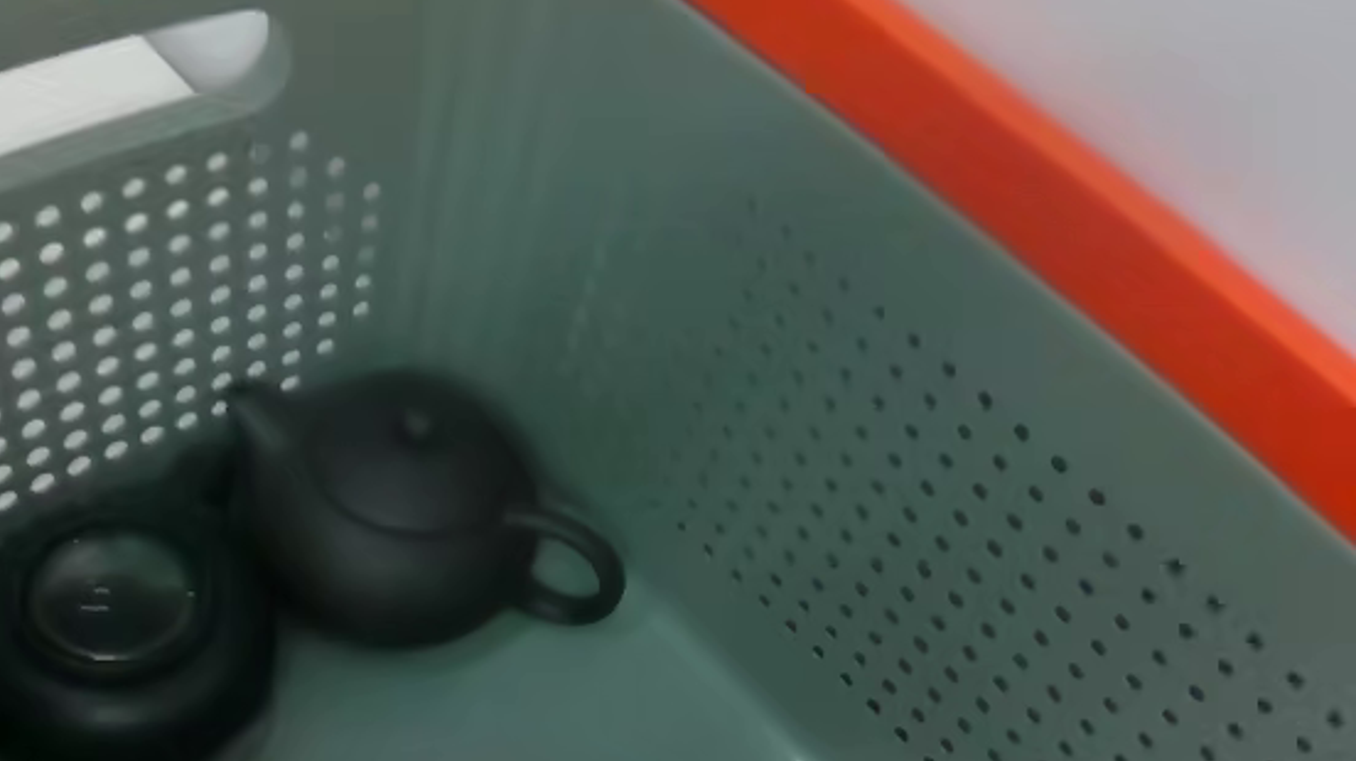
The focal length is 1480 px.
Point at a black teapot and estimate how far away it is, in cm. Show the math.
Pixel: (391, 511)
Endpoints: (412, 375), (442, 638)
Span in pixels = sqrt((442 - 412)**2 + (638 - 375)**2) = 265 px
Actual span ~ 7.4 cm
Distance = focal length * actual span / span in pixels = 1480 * 7.4 / 265 = 41.3 cm
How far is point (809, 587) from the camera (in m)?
0.381
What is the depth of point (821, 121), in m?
0.305
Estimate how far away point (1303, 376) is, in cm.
25.9
